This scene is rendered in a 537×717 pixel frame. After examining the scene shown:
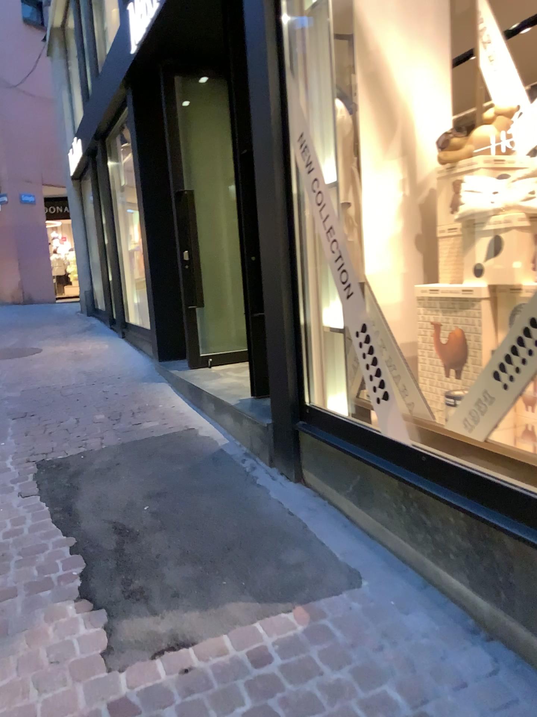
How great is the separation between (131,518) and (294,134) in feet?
6.37

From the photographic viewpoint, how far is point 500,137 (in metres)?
2.83

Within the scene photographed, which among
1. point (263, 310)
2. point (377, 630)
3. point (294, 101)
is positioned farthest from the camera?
point (263, 310)

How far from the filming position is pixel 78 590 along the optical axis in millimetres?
2193

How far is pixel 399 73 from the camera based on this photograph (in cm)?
310

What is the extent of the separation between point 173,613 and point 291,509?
2.79 feet

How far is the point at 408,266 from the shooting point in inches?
127

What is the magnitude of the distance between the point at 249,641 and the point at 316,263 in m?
1.67

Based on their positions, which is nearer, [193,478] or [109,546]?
[109,546]

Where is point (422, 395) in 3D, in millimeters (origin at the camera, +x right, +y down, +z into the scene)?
(779, 222, 2967)

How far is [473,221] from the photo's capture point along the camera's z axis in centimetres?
263

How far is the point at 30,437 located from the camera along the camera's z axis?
400cm

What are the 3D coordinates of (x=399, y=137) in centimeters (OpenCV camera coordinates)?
(71, -114, 317)

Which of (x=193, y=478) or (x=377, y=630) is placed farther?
(x=193, y=478)

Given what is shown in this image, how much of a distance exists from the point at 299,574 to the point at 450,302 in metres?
1.45

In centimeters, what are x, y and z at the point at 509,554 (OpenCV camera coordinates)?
(72, 60, 175)

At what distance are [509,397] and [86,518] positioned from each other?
194 centimetres

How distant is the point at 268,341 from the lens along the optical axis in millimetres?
3059

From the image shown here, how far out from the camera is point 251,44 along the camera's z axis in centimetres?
311

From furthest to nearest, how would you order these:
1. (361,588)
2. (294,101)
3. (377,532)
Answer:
(294,101), (377,532), (361,588)

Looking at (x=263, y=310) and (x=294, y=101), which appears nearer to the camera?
(x=294, y=101)

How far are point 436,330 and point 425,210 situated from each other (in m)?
0.69

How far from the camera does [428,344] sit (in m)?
3.02
